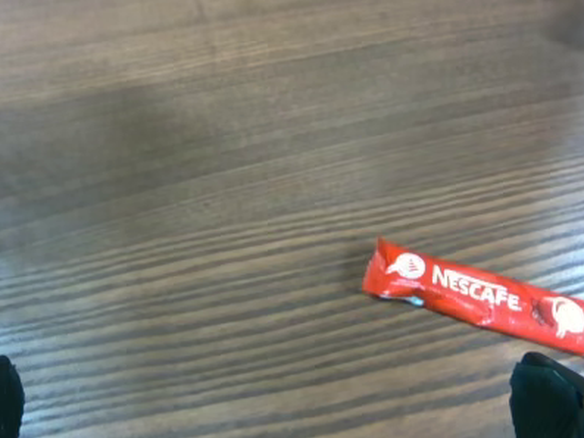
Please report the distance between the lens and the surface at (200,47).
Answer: approx. 33.6 cm
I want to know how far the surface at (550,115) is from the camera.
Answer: approx. 32.5 cm
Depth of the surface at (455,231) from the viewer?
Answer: approx. 27.7 cm
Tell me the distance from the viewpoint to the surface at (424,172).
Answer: approx. 29.5 cm
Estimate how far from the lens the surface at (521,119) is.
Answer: approx. 32.1 cm
